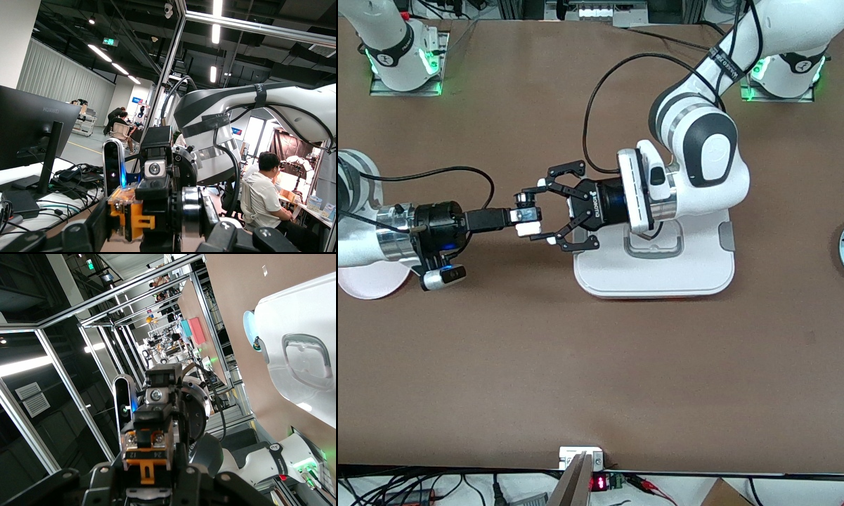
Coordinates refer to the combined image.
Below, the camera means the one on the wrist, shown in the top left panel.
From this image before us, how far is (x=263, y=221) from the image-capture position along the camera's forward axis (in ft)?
7.00

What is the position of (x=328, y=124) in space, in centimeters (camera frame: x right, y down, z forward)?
(29.9, -0.7, 38.1)

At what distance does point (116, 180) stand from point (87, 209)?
0.85 meters

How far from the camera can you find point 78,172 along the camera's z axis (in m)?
1.11

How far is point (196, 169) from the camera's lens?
0.22m

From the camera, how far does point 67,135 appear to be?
43.58 inches

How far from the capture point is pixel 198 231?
13.2cm

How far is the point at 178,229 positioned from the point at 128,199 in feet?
0.13

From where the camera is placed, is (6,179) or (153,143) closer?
(153,143)

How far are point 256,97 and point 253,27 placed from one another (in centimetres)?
108.5

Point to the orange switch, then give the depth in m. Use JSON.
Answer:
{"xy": [130, 215], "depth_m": 0.131}

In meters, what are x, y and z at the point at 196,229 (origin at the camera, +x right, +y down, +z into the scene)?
(0.017, 0.066, 0.133)

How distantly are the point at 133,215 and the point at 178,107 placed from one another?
0.30 metres

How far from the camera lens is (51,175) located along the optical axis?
1111mm

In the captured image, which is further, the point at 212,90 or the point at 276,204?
the point at 276,204

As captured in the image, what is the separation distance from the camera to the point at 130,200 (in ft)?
0.44

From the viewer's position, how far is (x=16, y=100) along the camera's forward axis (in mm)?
735

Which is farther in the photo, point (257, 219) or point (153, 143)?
point (257, 219)
